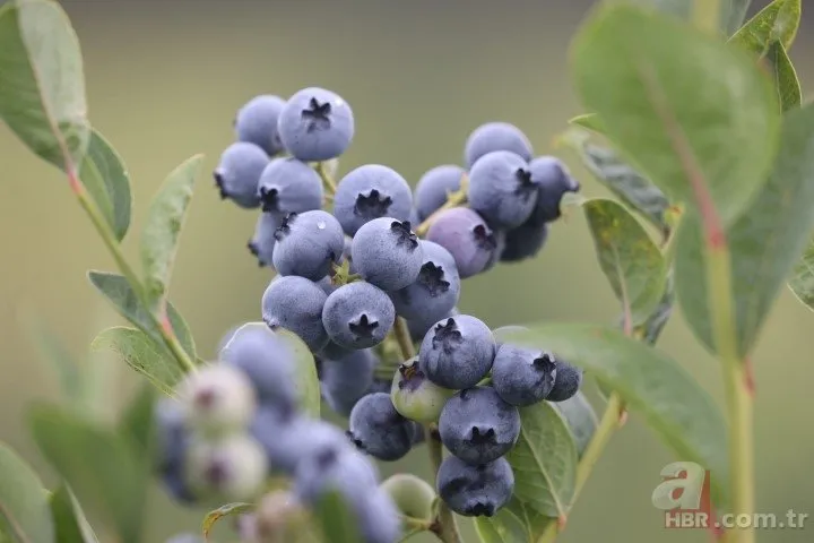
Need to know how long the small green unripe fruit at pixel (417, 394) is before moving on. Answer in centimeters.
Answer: 1.3 centimeters
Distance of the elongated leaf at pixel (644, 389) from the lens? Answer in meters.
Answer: 0.277 meters
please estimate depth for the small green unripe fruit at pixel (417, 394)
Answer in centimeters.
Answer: 35.3 centimeters
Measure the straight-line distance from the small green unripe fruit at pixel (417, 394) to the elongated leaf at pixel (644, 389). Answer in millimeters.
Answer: 85 millimeters
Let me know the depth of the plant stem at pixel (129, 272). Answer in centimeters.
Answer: 29.9 centimeters
